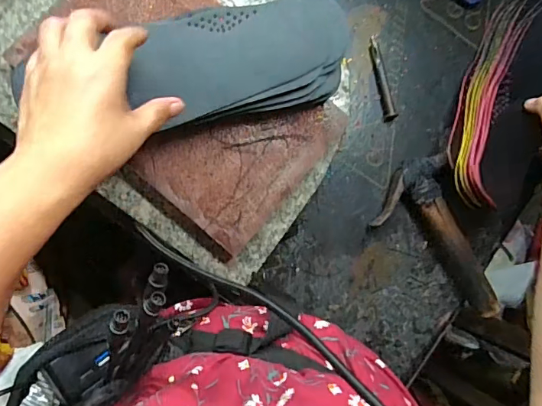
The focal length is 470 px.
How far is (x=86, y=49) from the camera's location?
31.1 cm

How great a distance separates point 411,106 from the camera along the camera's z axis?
0.527 m

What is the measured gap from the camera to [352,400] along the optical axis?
12.09 inches

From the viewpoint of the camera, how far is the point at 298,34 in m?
0.421

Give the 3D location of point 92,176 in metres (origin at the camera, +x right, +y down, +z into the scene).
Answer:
(-0.115, -0.017, 0.295)

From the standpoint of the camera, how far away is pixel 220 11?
1.343 ft

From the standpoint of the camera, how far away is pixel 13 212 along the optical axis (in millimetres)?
263

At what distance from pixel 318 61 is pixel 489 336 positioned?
27.31 inches

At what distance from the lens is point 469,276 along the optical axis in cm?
50.5

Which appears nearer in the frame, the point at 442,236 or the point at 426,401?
the point at 442,236

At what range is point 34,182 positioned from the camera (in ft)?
0.887

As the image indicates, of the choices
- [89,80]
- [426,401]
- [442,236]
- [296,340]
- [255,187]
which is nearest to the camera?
[89,80]

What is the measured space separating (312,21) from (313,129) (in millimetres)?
99

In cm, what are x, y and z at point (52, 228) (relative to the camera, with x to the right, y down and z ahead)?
(-13.5, 1.6, 28.2)

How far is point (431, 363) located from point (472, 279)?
2.582 ft

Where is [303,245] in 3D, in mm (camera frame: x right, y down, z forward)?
(33, 45, 496)

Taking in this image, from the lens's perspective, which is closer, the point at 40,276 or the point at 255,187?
the point at 255,187

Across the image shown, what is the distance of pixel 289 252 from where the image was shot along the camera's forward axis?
0.492 metres

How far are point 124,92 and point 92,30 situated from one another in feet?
0.165

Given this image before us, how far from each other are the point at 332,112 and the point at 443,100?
0.152 m

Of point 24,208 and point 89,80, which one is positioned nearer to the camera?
point 24,208

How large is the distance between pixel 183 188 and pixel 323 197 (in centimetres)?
15.5

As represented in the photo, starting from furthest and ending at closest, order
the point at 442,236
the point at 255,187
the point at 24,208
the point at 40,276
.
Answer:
the point at 40,276, the point at 442,236, the point at 255,187, the point at 24,208
